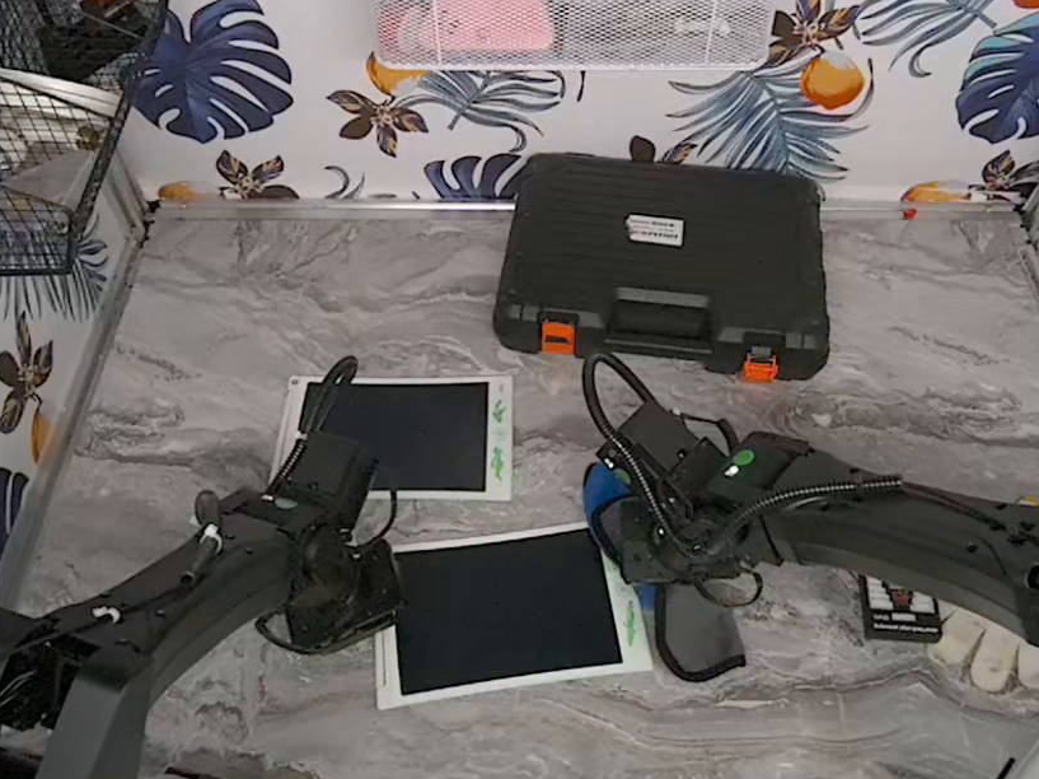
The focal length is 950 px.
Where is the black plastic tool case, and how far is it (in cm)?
(635, 257), 110.9 cm
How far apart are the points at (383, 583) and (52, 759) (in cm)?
38.7
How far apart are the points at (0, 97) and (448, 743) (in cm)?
67.3
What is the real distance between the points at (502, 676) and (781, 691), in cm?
25.4
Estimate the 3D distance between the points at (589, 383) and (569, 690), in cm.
31.8
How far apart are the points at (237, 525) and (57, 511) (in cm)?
47.4
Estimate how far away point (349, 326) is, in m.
1.128
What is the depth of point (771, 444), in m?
0.660
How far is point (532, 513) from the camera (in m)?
0.974
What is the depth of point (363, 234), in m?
1.220
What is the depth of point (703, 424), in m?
0.824
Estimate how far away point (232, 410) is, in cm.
105.8
